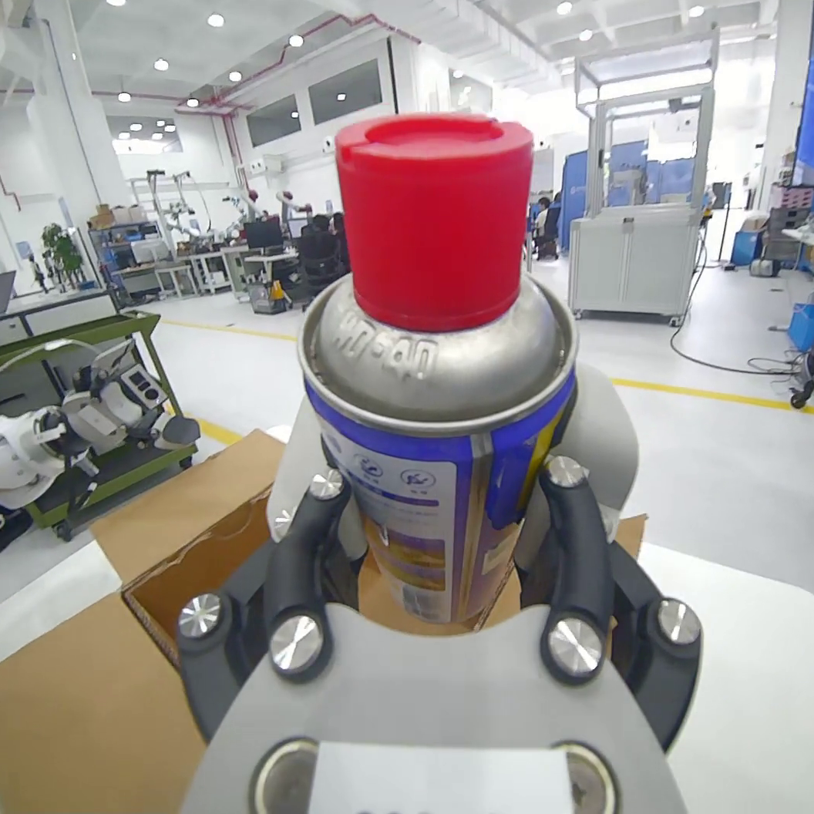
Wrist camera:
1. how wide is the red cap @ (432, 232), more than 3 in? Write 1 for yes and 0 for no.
0
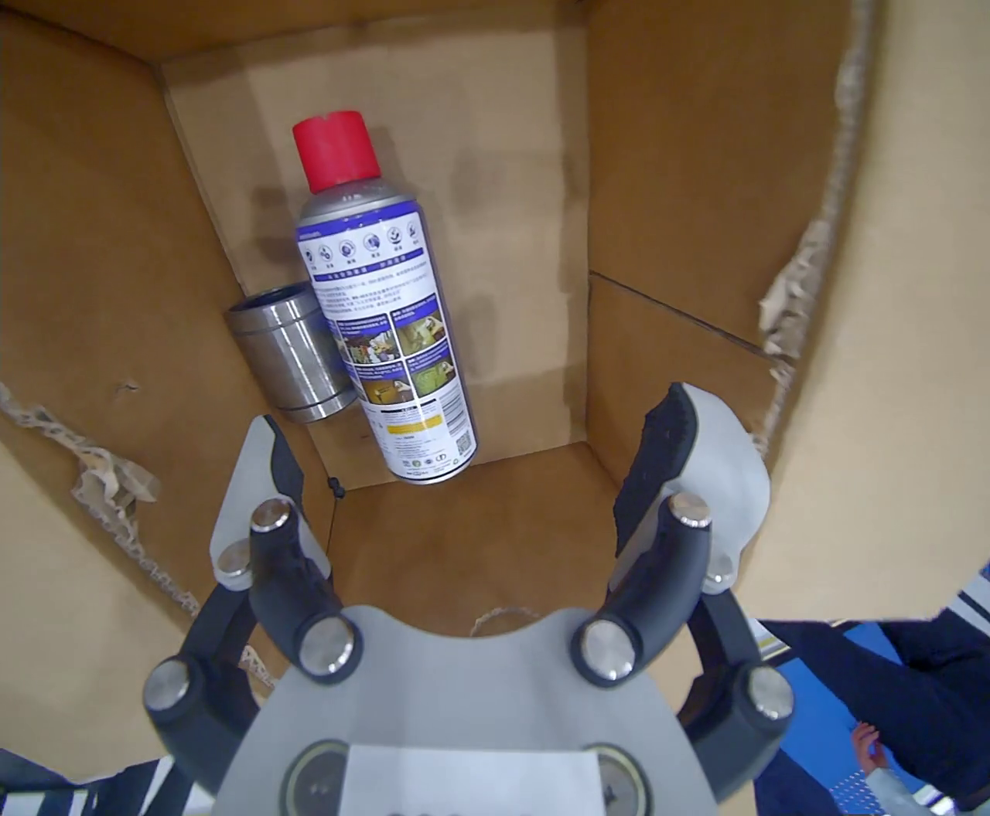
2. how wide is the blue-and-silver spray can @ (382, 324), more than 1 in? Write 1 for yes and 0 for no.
1
